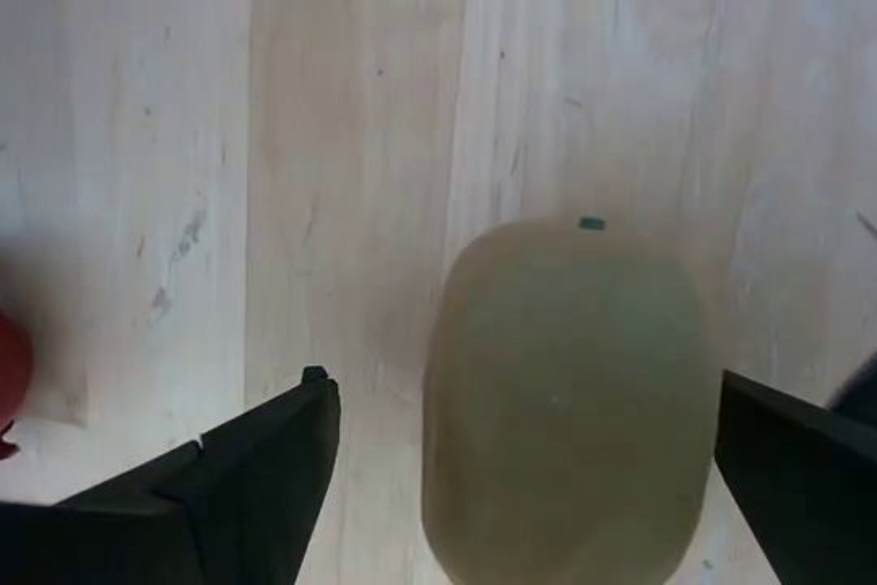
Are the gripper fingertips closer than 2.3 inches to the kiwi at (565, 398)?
Yes.
